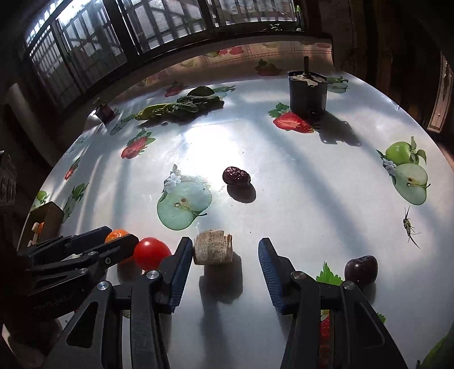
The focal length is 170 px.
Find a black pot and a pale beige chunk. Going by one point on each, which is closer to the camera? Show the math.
Black pot: at (307, 92), depth ≈ 18.3 cm
Pale beige chunk: at (213, 247), depth ≈ 11.2 cm
Comparison: 11.2 < 18.3
Answer: pale beige chunk
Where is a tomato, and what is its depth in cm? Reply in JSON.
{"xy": [152, 253], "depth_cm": 12.3}
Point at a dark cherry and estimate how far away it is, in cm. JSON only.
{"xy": [361, 270], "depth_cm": 8.0}
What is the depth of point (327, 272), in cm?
10.3
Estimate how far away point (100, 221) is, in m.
0.188
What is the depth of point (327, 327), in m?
0.079
